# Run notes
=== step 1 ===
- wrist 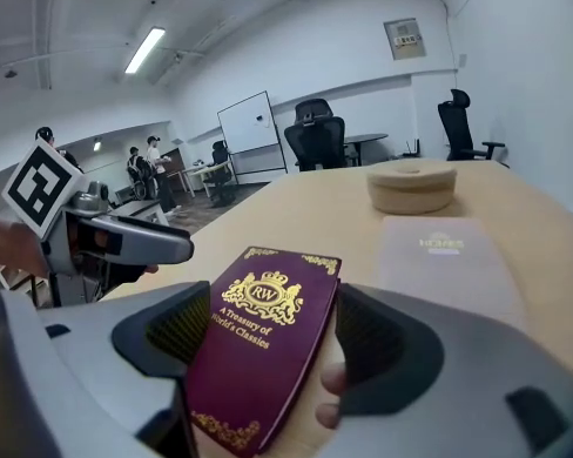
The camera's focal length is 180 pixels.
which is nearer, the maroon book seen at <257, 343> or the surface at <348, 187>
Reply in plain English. Of the maroon book seen at <257, 343> and the surface at <348, 187>, nearest the camera position is the maroon book seen at <257, 343>.
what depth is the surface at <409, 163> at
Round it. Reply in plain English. The camera depth at the surface at <409, 163> is 0.39 m.
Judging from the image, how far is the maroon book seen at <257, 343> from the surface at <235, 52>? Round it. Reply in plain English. Straight-line distance, the maroon book seen at <257, 343> to the surface at <235, 52>: 3.75 m.
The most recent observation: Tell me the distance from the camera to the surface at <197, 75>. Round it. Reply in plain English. Looking through the camera, the surface at <197, 75> is about 2.56 m away.
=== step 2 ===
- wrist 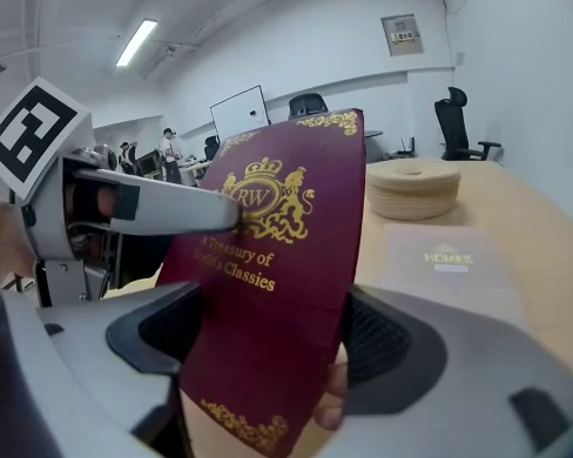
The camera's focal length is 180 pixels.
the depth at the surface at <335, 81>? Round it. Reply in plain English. The camera sees the surface at <335, 81> at a depth of 1.87 m.
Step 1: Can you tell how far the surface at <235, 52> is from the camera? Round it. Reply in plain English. The z-distance from the camera to the surface at <235, 52> is 2.06 m.
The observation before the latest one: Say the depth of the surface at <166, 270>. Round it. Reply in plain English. The camera is separated from the surface at <166, 270> by 0.35 m.
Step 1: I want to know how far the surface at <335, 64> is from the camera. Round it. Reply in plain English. As far as I can tell, the surface at <335, 64> is 1.75 m from the camera.
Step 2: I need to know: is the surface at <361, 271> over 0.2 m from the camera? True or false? True.
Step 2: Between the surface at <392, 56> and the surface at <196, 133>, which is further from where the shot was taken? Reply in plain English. Of the surface at <196, 133> and the surface at <392, 56>, the one with the larger depth is the surface at <196, 133>.
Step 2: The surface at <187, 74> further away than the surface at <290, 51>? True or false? True.
